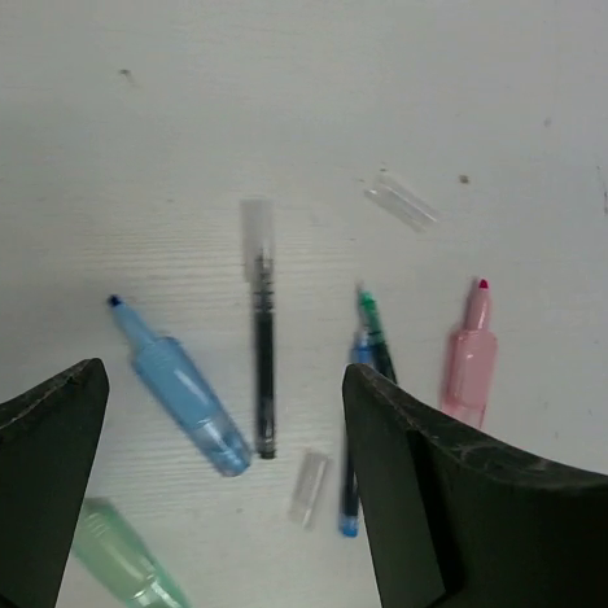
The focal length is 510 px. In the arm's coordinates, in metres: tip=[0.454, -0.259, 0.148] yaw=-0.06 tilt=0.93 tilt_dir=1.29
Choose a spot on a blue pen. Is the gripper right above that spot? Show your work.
Blue pen: pixel (162, 363)
Going straight down, the gripper lands at: (168, 351)
Offset right in the picture ≈ -0.003 m
Offset up in the picture ≈ -0.005 m
Picture right, in the arm's axes = (cos(yaw), sin(yaw)) = (cos(-0.06), sin(-0.06)) = (0.998, -0.060)
Picture up, in the arm's axes = (-sin(yaw), cos(yaw)) = (0.060, 0.998)
Move = offset right · picture right + offset up · picture up = -0.003 · (0.998, -0.060) + (-0.005) · (0.060, 0.998) = (-0.003, -0.005) m
Goal = tip + move = (0.454, -0.259) + (-0.003, -0.005) = (0.451, -0.264) m
Distance to move = √((-0.003)² + (-0.005)²) = 0.006 m
Lined up (within 0.02 m)? 0.006 < 0.02, so yes
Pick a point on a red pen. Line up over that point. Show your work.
Red pen: pixel (473, 342)
Going straight down, the gripper lands at: (168, 351)
Offset right in the picture ≈ 0.182 m
Offset up in the picture ≈ 0.003 m
Picture right, in the arm's axes = (cos(yaw), sin(yaw)) = (cos(-0.06), sin(-0.06)) = (0.998, -0.060)
Picture up, in the arm's axes = (-sin(yaw), cos(yaw)) = (0.060, 0.998)
Move = offset right · picture right + offset up · picture up = 0.182 · (0.998, -0.060) + 0.003 · (0.060, 0.998) = (0.182, -0.008) m
Goal = tip + move = (0.454, -0.259) + (0.182, -0.008) = (0.636, -0.267) m
Distance to move = √(0.182² + (-0.008)²) = 0.182 m
Lined up to begin with (within 0.02 m)? 0.182 ≥ 0.02, so no
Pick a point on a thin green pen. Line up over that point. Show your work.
Thin green pen: pixel (377, 337)
Going straight down, the gripper lands at: (168, 351)
Offset right in the picture ≈ 0.121 m
Offset up in the picture ≈ 0.006 m
Picture right, in the arm's axes = (cos(yaw), sin(yaw)) = (cos(-0.06), sin(-0.06)) = (0.998, -0.060)
Picture up, in the arm's axes = (-sin(yaw), cos(yaw)) = (0.060, 0.998)
Move = offset right · picture right + offset up · picture up = 0.121 · (0.998, -0.060) + 0.006 · (0.060, 0.998) = (0.121, -0.001) m
Goal = tip + move = (0.454, -0.259) + (0.121, -0.001) = (0.575, -0.260) m
Distance to move = √(0.121² + (-0.001)²) = 0.121 m
Lined up to begin with (within 0.02 m)? 0.121 ≥ 0.02, so no
